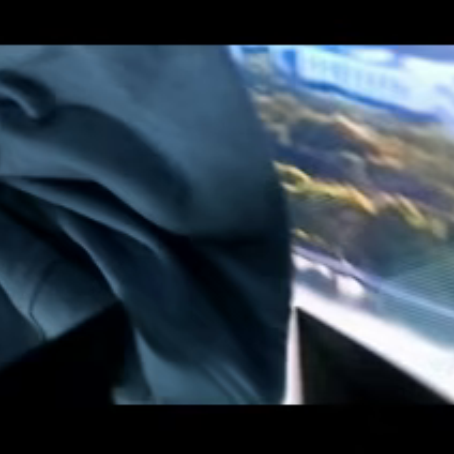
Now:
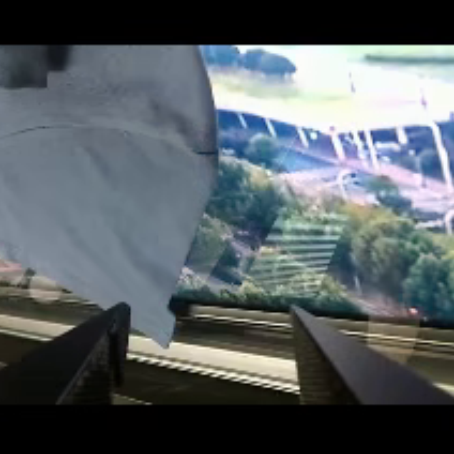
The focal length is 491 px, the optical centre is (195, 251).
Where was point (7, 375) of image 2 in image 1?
on the gripper
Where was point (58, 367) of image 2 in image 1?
on the gripper
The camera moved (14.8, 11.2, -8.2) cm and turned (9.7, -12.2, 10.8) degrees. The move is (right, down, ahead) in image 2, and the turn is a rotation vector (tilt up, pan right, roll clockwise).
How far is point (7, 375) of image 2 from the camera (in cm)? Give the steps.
Match in image 1: it moves with the camera, so can't triangulate
Depth by eye ≈ 12.2 cm
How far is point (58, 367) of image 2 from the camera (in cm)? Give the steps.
Match in image 1: it moves with the camera, so can't triangulate
Depth by eye ≈ 12.8 cm
